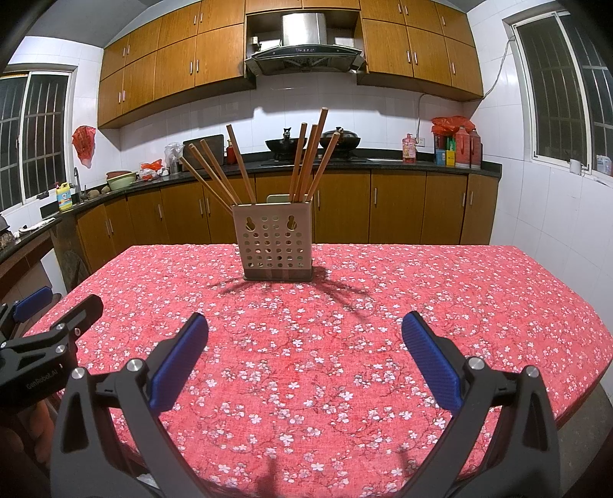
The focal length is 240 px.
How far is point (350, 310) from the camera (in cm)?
33.8
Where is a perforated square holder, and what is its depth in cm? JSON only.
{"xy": [273, 234], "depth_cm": 38.7}
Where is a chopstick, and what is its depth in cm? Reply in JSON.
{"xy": [326, 158], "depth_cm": 31.1}
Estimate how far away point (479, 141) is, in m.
1.477
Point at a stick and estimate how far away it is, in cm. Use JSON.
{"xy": [230, 132], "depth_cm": 29.4}
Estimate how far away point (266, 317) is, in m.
0.329
